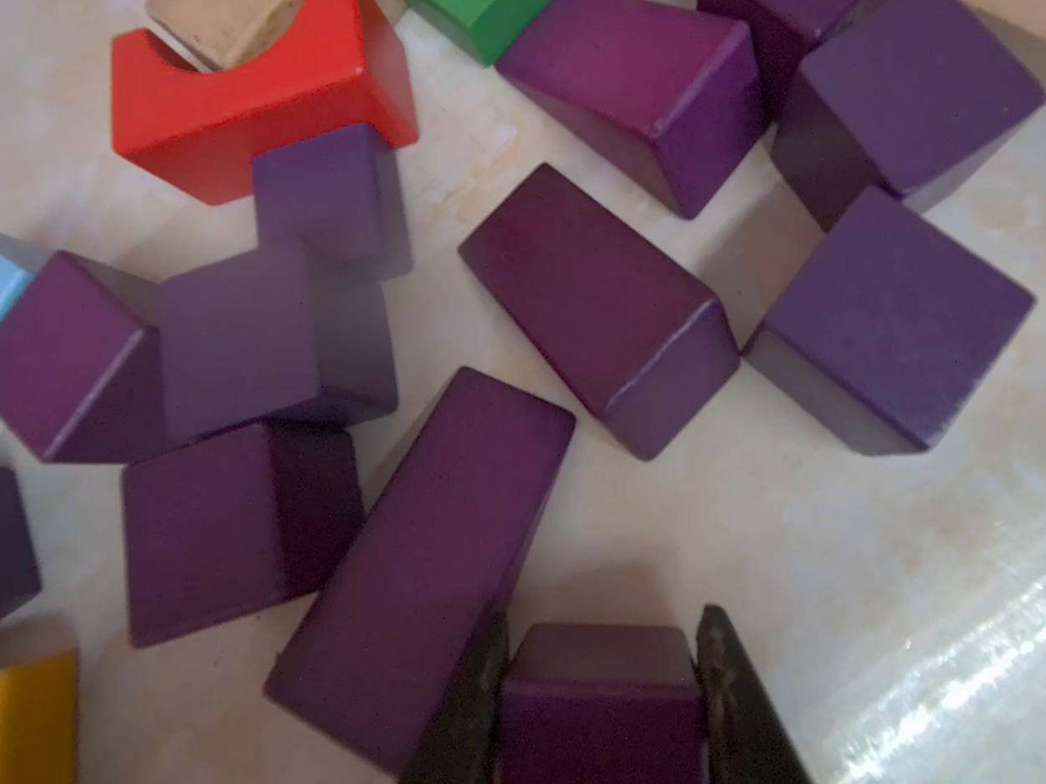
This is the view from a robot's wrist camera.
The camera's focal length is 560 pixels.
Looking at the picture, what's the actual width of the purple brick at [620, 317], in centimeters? It measures about 2.8 cm.
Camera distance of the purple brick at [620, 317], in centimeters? Approximately 10.2 cm.
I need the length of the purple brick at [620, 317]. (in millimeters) Around 60 mm, longest side.
